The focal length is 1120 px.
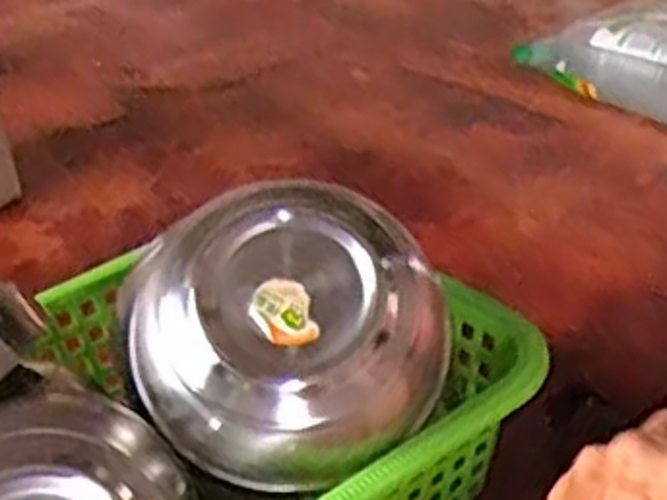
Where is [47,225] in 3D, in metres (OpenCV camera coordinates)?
(-0.201, -0.017, 0.797)

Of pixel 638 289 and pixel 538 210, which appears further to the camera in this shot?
pixel 538 210

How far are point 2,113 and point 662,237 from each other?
494mm

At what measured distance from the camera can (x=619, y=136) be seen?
0.833 metres

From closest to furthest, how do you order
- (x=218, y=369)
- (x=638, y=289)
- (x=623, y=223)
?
(x=218, y=369), (x=638, y=289), (x=623, y=223)

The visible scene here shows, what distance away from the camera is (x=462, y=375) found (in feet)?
1.689

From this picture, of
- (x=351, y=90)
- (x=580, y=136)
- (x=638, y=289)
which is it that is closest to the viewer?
(x=638, y=289)

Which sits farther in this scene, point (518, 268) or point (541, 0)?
point (541, 0)

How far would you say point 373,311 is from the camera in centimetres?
40.7

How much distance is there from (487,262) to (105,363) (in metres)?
0.241

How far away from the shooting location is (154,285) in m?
0.428

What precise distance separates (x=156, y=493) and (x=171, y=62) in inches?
29.94

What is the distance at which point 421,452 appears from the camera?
43.2cm

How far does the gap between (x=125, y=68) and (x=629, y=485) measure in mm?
788

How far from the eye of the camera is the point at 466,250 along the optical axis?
0.694m

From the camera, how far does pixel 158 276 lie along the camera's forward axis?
16.84 inches

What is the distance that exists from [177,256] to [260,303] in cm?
3.9

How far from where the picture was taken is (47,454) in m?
0.395

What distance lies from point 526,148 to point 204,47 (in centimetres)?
46.9

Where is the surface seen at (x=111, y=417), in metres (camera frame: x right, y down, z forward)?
(-0.085, 0.064, 0.436)

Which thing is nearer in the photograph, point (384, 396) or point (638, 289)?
point (384, 396)

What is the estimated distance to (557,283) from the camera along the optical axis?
2.182 feet

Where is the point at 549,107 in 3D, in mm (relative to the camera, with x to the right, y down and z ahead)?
(173, -114, 894)
